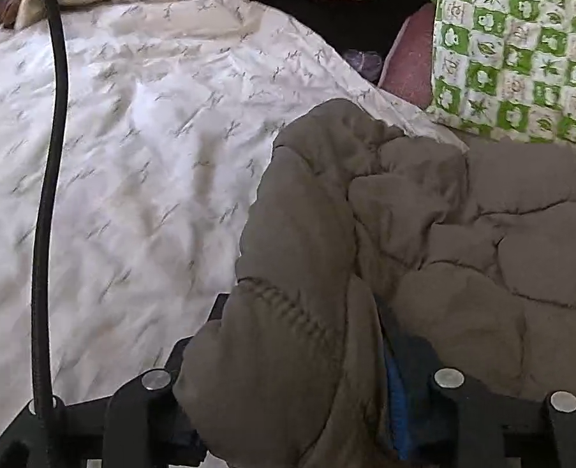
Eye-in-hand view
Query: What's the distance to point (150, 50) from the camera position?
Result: Roughly 41.2 centimetres
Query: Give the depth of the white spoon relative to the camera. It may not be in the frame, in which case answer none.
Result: none
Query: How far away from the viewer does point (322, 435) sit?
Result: Roughly 8.1 centimetres
